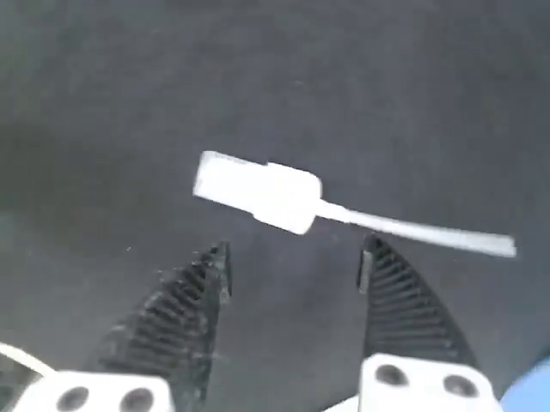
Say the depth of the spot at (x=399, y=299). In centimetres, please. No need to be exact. 10 cm.
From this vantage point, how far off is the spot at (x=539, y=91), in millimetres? Approximately 146 mm.
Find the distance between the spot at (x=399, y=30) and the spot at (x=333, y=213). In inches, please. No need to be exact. Looks like 3 in.
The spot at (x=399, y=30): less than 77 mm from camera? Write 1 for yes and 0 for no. 0
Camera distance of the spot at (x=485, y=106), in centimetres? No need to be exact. It's about 15 cm away.
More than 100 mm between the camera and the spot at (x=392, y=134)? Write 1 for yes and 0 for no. 1
